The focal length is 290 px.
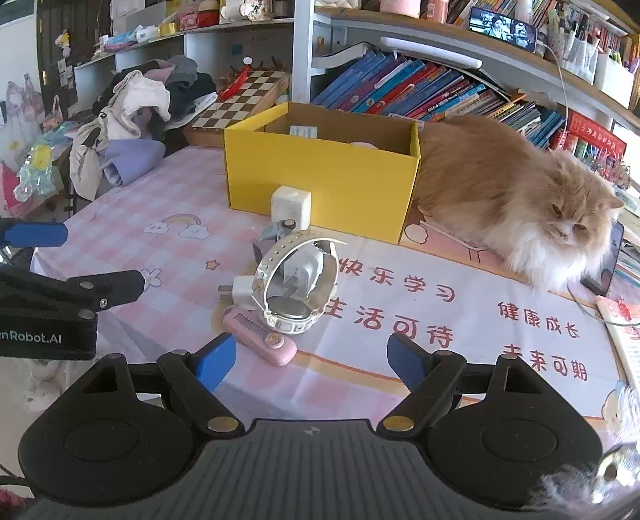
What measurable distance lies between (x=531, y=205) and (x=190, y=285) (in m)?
0.43

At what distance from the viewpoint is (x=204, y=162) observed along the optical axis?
0.54 m

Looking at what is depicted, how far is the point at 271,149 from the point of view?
1.092 feet

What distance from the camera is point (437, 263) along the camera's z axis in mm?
346

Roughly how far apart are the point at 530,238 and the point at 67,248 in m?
0.64

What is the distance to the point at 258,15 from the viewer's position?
521 mm

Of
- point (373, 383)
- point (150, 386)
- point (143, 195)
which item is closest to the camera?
point (150, 386)

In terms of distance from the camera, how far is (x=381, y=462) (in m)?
0.04

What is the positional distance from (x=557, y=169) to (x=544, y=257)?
4.60 inches

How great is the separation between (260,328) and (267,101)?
58.6cm

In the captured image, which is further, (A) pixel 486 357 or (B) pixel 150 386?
(A) pixel 486 357

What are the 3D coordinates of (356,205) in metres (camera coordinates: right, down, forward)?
(0.056, -0.072, 0.348)

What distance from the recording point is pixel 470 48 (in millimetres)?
490

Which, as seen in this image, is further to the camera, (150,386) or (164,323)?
(164,323)

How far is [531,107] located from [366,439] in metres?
0.79

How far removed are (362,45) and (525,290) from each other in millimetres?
599

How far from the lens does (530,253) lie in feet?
1.02

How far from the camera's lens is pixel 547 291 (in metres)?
0.31

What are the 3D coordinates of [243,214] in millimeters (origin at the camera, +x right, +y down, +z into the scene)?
(-91, -72, 402)

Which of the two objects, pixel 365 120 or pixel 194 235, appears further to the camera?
pixel 365 120

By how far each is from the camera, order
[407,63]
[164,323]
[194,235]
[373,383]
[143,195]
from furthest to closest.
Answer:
[407,63]
[143,195]
[194,235]
[164,323]
[373,383]

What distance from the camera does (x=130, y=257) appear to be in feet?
1.07

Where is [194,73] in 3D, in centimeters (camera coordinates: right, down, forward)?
(-29.8, -49.9, 61.8)
